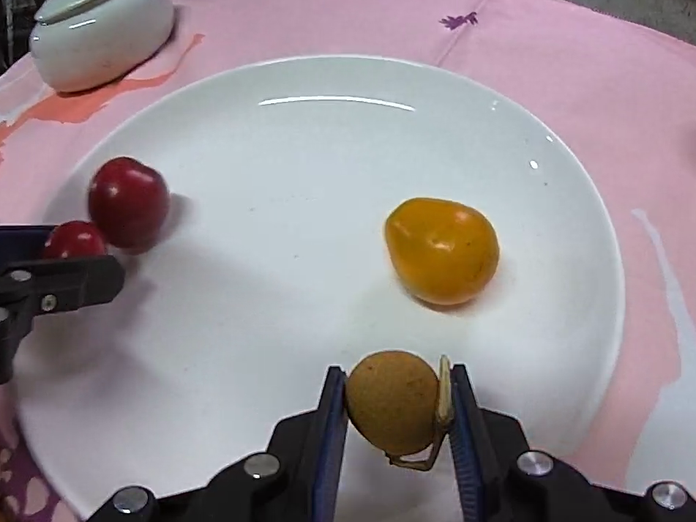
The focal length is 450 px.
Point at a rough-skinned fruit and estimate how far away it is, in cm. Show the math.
Position in the image: (393, 400)
Edge pixels: (347, 404), (438, 404)
Size in pixels = 438 - 347 = 91 px
Physical size ≈ 2.2 cm
Depth = focal length * physical size / size in pixels = 450 * 2.2 / 91 = 10.9 cm
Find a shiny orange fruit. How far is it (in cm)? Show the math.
Position in the image: (440, 252)
Edge pixels: (433, 198), (455, 307)
Size in pixels = sqrt((455 - 433)^2 + (307 - 198)^2) = 111 px
Physical size ≈ 4.0 cm
Depth = focal length * physical size / size in pixels = 450 * 4.0 / 111 = 16.2 cm
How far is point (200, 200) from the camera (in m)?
0.207
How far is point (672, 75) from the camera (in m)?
0.289
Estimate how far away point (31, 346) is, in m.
0.133
